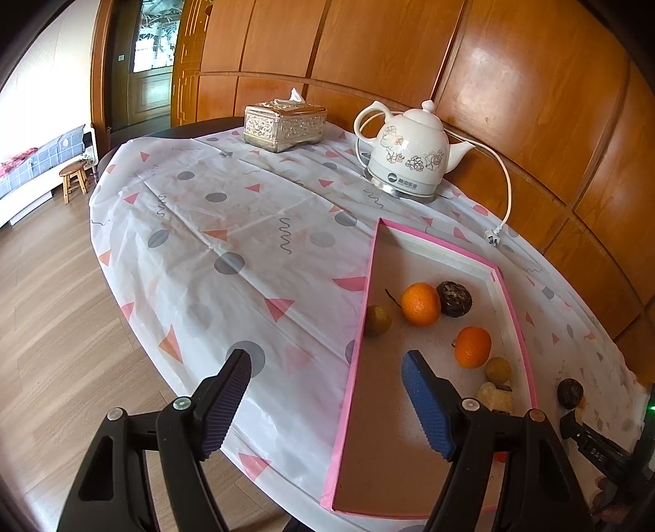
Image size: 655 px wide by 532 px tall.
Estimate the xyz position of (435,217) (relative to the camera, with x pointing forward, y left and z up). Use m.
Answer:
(0.393, -0.189, 0.116)

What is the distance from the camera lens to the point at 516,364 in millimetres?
202

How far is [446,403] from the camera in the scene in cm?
7.3

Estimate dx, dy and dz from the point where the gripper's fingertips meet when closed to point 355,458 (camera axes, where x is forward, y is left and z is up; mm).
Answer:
(9, -20, -81)

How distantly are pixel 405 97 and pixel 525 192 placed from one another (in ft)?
1.141

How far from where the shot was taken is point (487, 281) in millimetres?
304

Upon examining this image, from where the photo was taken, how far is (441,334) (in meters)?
0.227

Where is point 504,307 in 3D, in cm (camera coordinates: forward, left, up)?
(25.2, -22.1, -2.8)

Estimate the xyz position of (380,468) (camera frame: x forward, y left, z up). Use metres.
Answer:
(0.135, -0.037, -0.125)

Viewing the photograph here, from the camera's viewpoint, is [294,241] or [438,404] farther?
[294,241]

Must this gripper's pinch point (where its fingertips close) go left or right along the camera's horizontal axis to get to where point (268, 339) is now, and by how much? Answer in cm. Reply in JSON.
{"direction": "left", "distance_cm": 4.4}

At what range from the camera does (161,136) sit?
1.517 feet

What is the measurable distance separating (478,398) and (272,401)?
171 mm

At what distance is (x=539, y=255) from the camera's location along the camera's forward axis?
40.8 centimetres

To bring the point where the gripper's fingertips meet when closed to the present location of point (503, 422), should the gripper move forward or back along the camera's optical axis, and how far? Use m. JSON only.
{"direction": "back", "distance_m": 0.070}

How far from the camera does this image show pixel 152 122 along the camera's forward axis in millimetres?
2306

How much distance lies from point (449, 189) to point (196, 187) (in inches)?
19.65

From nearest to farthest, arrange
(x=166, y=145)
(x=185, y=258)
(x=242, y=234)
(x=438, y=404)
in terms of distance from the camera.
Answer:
(x=438, y=404)
(x=185, y=258)
(x=242, y=234)
(x=166, y=145)

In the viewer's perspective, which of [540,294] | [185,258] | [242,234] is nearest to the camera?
[185,258]

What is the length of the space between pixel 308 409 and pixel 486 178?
0.559 metres

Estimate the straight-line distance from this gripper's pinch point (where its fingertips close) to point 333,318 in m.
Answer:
0.087

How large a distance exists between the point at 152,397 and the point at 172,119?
102.00 inches

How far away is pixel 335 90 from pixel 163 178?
514mm

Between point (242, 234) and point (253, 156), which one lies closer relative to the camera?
point (242, 234)

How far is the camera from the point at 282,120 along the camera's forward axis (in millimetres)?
425

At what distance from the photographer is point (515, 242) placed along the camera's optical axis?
1.401 ft

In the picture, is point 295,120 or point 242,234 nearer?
point 242,234
